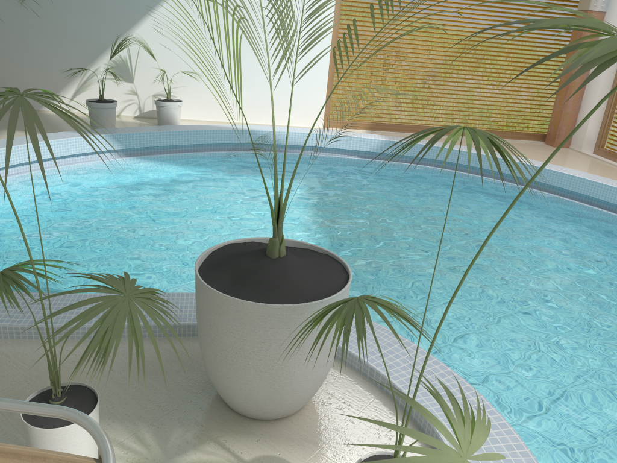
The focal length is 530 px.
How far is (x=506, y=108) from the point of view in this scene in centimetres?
1441

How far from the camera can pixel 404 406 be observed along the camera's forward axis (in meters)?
2.46

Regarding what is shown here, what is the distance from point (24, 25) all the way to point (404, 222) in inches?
245

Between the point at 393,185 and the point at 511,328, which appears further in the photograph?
the point at 393,185

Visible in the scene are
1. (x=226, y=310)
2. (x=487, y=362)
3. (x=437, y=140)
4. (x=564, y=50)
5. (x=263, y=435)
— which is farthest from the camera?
(x=487, y=362)

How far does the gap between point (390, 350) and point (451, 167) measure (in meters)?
5.84

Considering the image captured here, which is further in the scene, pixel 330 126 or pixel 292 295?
pixel 330 126

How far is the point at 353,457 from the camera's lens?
2.16 meters

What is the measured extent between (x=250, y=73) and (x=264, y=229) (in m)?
4.14

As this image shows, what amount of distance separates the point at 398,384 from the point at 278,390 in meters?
0.66

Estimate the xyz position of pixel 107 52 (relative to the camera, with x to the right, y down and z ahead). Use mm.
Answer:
(-3010, -2676, 8005)

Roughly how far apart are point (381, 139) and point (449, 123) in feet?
26.3

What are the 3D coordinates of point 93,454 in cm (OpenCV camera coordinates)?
(-76, 79, 189)

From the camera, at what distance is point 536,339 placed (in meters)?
3.66

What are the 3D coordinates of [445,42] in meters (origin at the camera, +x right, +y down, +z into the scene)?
(2.33, -3.21, 9.08)

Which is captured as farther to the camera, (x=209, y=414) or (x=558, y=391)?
(x=558, y=391)

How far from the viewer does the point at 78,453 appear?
181 centimetres

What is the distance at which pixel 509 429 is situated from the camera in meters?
2.28

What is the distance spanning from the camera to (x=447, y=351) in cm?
343

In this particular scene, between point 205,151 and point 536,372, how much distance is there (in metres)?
5.77

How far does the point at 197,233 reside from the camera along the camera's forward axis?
4.88 meters

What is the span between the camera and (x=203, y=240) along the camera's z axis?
4.75m

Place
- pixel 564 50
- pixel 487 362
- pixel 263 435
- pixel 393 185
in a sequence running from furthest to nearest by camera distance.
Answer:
1. pixel 393 185
2. pixel 487 362
3. pixel 263 435
4. pixel 564 50
